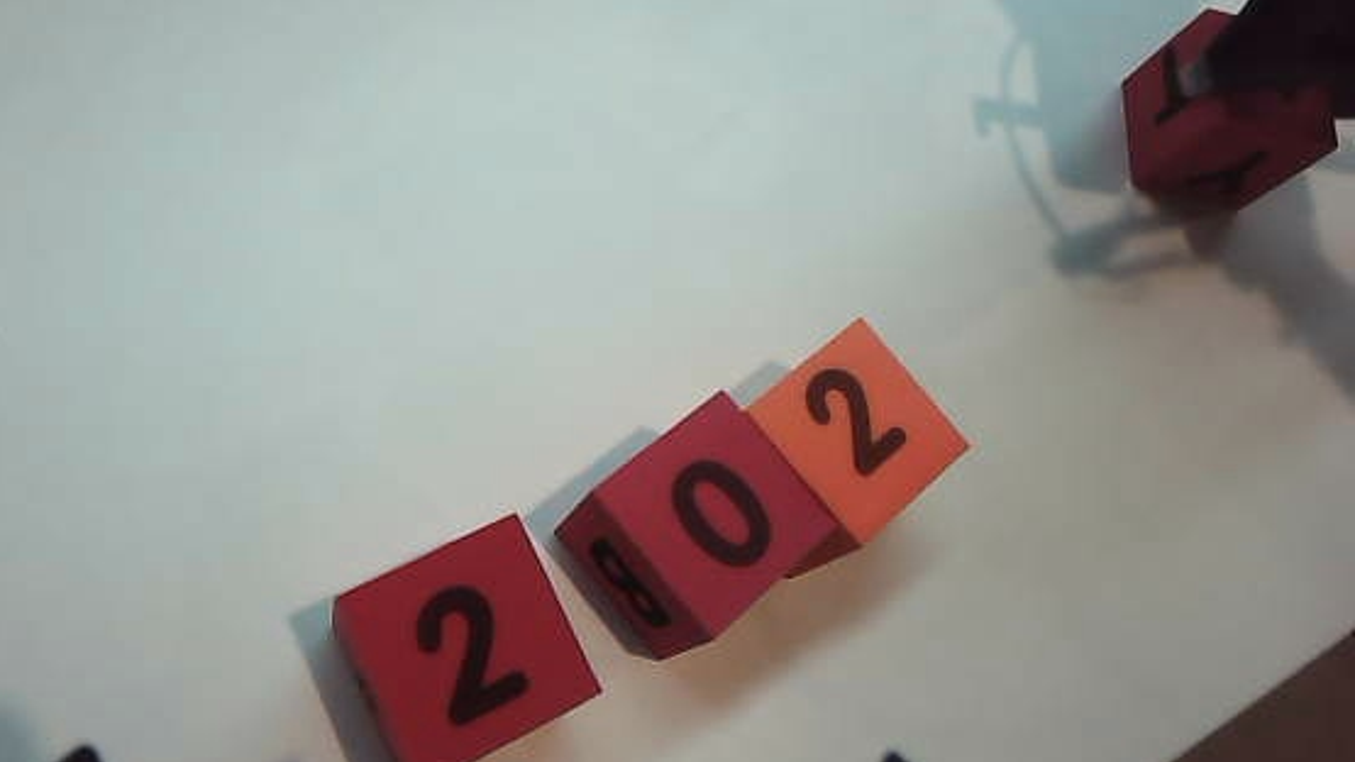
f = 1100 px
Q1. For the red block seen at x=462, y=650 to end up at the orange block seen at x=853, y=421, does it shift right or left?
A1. right

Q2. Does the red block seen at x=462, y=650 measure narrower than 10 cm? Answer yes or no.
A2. Yes

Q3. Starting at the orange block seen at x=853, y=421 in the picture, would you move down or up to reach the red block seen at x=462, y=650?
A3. down

